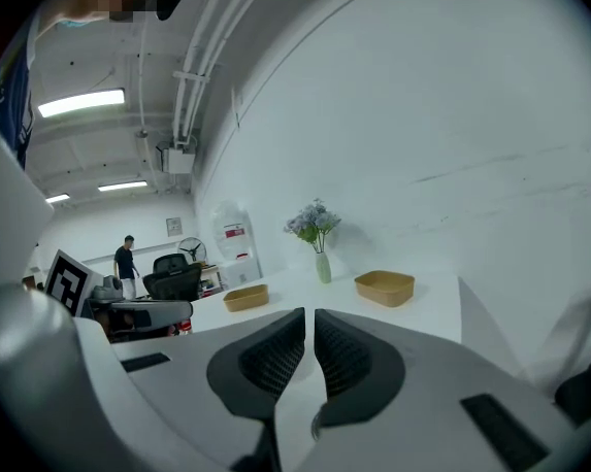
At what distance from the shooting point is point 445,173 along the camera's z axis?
0.33 m

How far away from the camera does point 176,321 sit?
159 millimetres

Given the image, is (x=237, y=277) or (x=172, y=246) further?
(x=172, y=246)

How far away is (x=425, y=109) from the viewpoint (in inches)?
12.26

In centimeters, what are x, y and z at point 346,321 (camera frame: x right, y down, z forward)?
(3.2, 5.5, 9.0)

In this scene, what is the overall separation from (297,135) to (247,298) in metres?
0.82

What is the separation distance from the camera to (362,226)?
0.58 meters

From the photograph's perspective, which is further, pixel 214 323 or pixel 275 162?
pixel 275 162

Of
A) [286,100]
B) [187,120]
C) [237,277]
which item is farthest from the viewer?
[187,120]

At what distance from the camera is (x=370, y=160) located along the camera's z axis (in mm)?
501

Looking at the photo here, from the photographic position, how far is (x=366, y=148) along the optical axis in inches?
19.76

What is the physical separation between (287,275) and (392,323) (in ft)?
2.15

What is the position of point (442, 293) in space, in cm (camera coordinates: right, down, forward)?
(37.2, 15.0, 28.8)

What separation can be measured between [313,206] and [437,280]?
0.49 meters

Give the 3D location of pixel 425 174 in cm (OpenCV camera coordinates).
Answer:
(40.1, -19.1, 37.2)

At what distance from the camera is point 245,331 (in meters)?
0.07

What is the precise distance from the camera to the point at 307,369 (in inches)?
8.64

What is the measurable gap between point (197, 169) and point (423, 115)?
4.48 meters

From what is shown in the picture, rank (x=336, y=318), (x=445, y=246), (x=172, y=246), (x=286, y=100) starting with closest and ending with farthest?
(x=336, y=318), (x=445, y=246), (x=286, y=100), (x=172, y=246)

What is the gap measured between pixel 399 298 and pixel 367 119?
0.62 metres

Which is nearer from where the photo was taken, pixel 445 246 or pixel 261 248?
pixel 445 246

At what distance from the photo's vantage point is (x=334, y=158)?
0.62m

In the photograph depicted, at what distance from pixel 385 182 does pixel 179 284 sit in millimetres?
1652
